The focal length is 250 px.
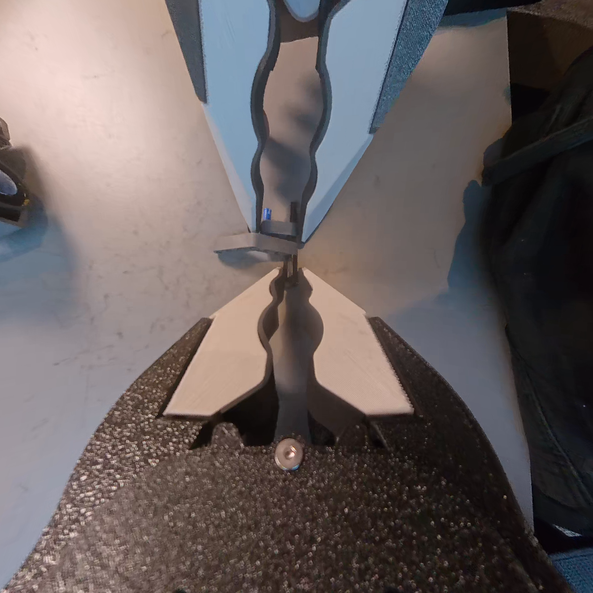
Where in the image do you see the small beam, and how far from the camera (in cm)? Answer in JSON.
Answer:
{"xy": [277, 229], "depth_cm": 14.9}

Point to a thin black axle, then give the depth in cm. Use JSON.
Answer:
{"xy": [290, 268], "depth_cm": 15.4}

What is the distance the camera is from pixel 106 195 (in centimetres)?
15.0

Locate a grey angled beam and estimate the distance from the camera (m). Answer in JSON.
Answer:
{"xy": [253, 245], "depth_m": 0.138}

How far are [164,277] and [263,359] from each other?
0.334ft

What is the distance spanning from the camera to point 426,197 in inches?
6.84

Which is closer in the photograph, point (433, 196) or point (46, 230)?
point (46, 230)

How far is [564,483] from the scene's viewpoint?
0.132 m

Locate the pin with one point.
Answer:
(267, 213)

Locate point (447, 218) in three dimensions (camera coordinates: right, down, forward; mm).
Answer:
(105, -55, 173)

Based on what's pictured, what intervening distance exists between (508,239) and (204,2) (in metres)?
0.169

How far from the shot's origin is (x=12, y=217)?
0.412 feet

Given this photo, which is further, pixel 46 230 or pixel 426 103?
pixel 426 103

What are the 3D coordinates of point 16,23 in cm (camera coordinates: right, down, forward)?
(-17.7, -17.3, 15.8)

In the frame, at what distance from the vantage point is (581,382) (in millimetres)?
116

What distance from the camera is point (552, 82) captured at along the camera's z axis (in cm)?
28.0

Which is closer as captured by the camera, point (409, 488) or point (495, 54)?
point (409, 488)

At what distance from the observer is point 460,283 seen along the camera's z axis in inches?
6.60

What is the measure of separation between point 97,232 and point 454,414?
19.1 cm

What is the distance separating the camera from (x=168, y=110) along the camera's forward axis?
162 millimetres
